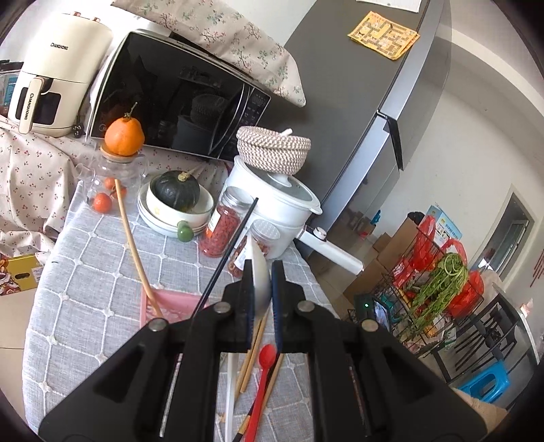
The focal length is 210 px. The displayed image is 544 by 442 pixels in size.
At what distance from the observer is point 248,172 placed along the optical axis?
0.41m

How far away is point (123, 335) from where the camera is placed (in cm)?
19.4

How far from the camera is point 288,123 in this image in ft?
2.42

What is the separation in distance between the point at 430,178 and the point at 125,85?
122.66 inches

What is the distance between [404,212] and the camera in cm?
236.0

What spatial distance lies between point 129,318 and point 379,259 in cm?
116.8

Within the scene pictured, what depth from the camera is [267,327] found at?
1.111ft

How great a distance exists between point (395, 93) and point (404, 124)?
129mm

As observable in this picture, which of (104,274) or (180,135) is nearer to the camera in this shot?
(104,274)

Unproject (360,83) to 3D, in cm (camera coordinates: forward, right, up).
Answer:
(54.8, 33.1, 43.9)

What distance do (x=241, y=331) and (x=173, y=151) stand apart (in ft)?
1.83

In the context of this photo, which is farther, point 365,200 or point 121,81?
point 365,200

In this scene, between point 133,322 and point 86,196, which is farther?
point 86,196

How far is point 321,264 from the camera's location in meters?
0.97

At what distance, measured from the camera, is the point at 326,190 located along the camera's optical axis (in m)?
0.65

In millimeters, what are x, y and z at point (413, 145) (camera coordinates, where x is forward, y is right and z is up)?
(905, 851, 388)

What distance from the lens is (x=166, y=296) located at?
193 millimetres
